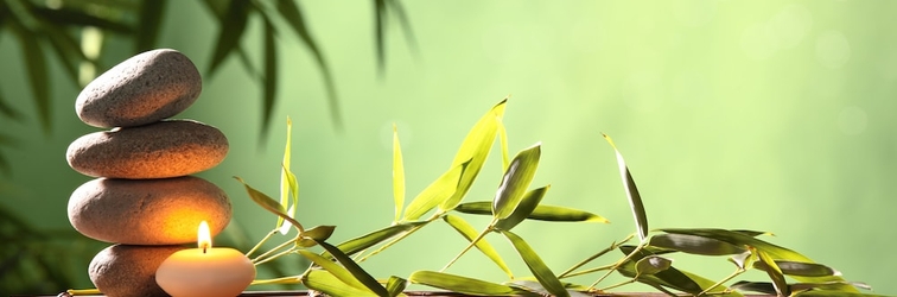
Quick check: how far is the top stone at pixel <140, 90> from the oval pebble at pixel <148, 209>? Use meters. Roughly is fine. Use a full sentence.

Measured in 3D, the distance from the top stone at pixel <140, 90> to the oval pebble at pixel <148, 209> is 0.05 m.

How far is the point at <192, 138> from me, looking through this camera? Use meters. Roughly is fine. Use a full sentence.

The range from the camera to the point at <192, 138> is 0.66 m.

What depth does the camera see the oval pebble at pixel <148, 209> at? Use meters. Roughly is fine. Use a full sentence.

The camera's distance to the oval pebble at pixel <148, 209> comes out to 0.65 m.

How much distance lies between the point at <192, 138> and the point at <150, 198>, point to point? Use meters. Roughly is fine. Use a full sentence.

A straight line from the point at <192, 138> to the point at <150, 198> would be 0.03 m long.

Please report the distance between the lens and the point at <150, 198>. Use meters. Roughly is fine. Use a full sentence.

Measured from the camera, the point at <150, 198> is 0.65 m away.

